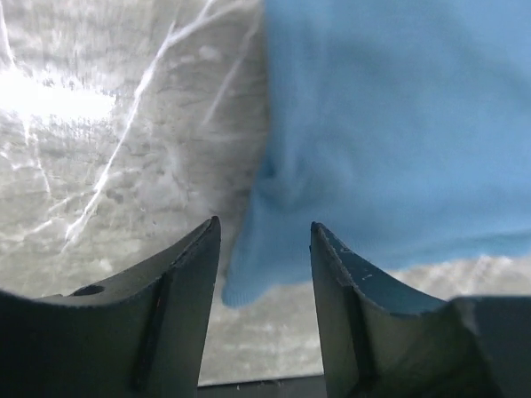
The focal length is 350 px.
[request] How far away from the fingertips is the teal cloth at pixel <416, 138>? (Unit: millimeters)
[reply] 105 millimeters
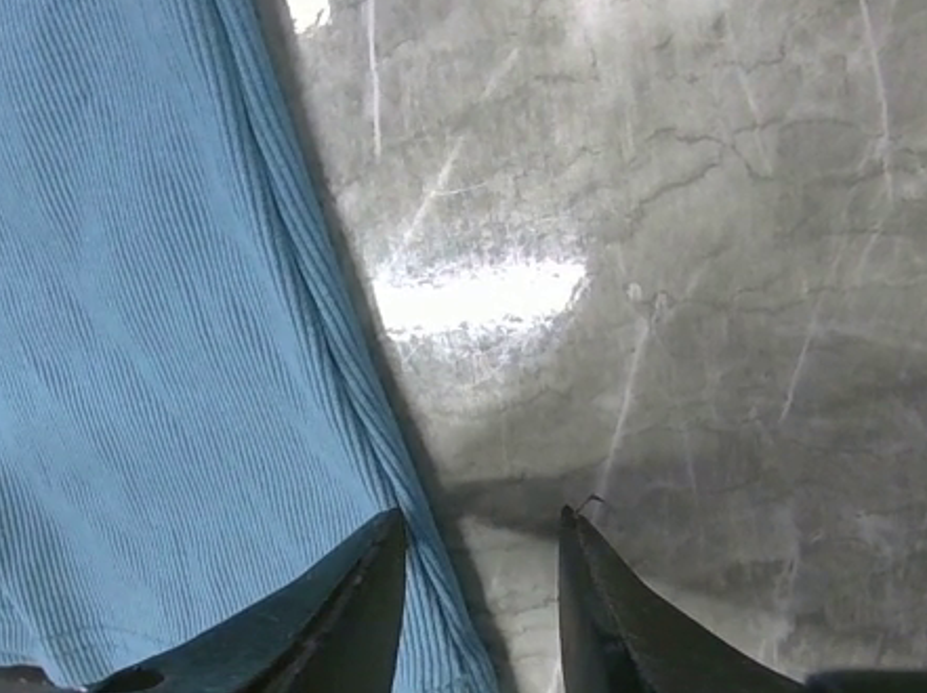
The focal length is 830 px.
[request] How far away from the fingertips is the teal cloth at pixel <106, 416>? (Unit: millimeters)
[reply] 92 millimeters
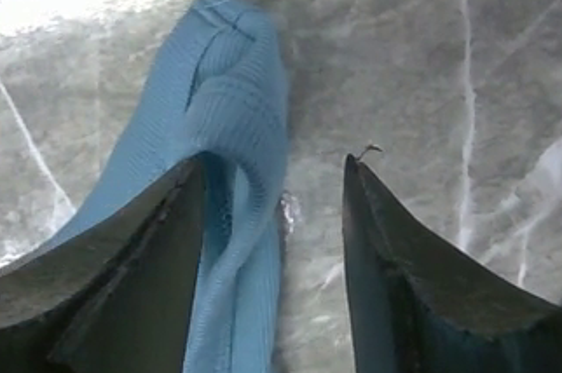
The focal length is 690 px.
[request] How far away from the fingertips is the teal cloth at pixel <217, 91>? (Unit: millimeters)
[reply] 43 millimeters
